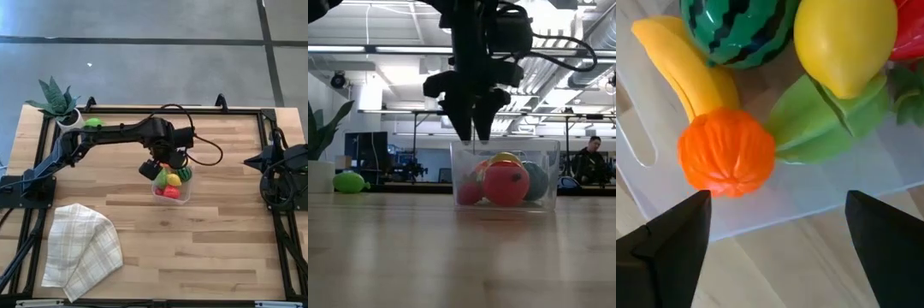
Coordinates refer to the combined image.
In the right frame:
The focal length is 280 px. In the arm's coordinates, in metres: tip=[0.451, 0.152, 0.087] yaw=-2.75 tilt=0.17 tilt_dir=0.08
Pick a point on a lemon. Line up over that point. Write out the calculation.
Lemon: pixel (844, 39)
Where the gripper would land: (792, 163)
Error right in the image ≈ 0.021 m
Error up in the image ≈ 0.063 m
Image right, in the arm's axes = (cos(yaw), sin(yaw)) = (cos(-2.75), sin(-2.75)) = (-0.924, -0.382)
Image up, in the arm's axes = (-sin(yaw), cos(yaw)) = (0.382, -0.924)
Move = error right × image right + error up × image up = 0.021 × (-0.924, -0.382) + 0.063 × (0.382, -0.924) = (0.005, -0.066) m
New position = tip + move = (0.451, 0.152) + (0.005, -0.066) = (0.456, 0.086) m
Length of the move = √(0.005² + (-0.066)²) = 0.066 m
Lined up before moving (within 0.02 m)? 0.066 ≥ 0.02, so no
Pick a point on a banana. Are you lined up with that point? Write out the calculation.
Banana: pixel (680, 60)
Where the gripper would land: (792, 163)
Error right in the image ≈ -0.063 m
Error up in the image ≈ 0.057 m
Image right, in the arm's axes = (cos(yaw), sin(yaw)) = (cos(-2.75), sin(-2.75)) = (-0.924, -0.382)
Image up, in the arm's axes = (-sin(yaw), cos(yaw)) = (0.382, -0.924)
Move = error right × image right + error up × image up = -0.063 × (-0.924, -0.382) + 0.057 × (0.382, -0.924) = (0.080, -0.029) m
New position = tip + move = (0.451, 0.152) + (0.080, -0.029) = (0.531, 0.123) m
Length of the move = √(0.080² + (-0.029)²) = 0.085 m
Lined up (within 0.02 m)? 0.085 ≥ 0.02, so no
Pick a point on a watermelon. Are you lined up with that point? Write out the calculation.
Watermelon: pixel (736, 30)
Where the gripper would land: (792, 163)
Error right in the image ≈ -0.026 m
Error up in the image ≈ 0.068 m
Image right, in the arm's axes = (cos(yaw), sin(yaw)) = (cos(-2.75), sin(-2.75)) = (-0.924, -0.382)
Image up, in the arm's axes = (-sin(yaw), cos(yaw)) = (0.382, -0.924)
Move = error right × image right + error up × image up = -0.026 × (-0.924, -0.382) + 0.068 × (0.382, -0.924) = (0.050, -0.053) m
New position = tip + move = (0.451, 0.152) + (0.050, -0.053) = (0.501, 0.099) m
Length of the move = √(0.050² + (-0.053)²) = 0.073 m
Lined up (within 0.02 m)? 0.073 ≥ 0.02, so no
